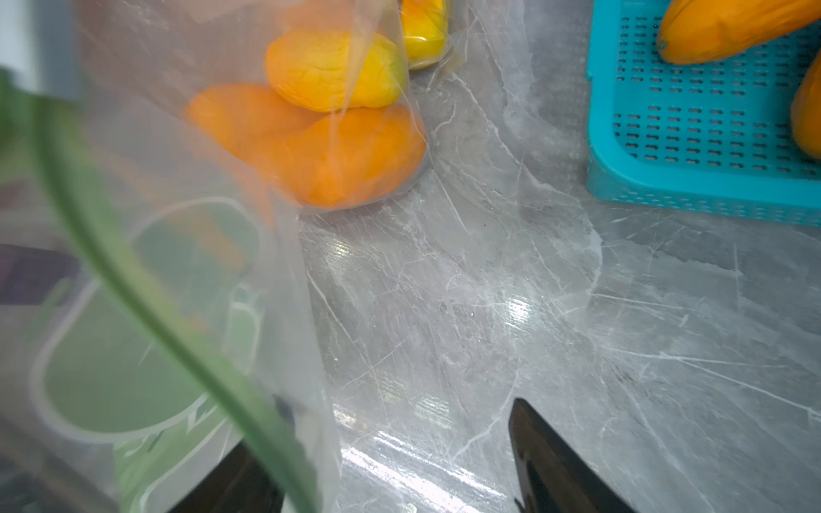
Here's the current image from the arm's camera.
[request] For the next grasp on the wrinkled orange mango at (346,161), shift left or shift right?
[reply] left
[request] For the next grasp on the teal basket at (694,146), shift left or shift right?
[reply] right
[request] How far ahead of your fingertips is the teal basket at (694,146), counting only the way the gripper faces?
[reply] 19.5 centimeters
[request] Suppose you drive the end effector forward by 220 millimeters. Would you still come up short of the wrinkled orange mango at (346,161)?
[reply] no
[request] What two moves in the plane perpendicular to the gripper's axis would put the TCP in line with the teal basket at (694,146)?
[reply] 24.7 centimeters right, 5.2 centimeters up
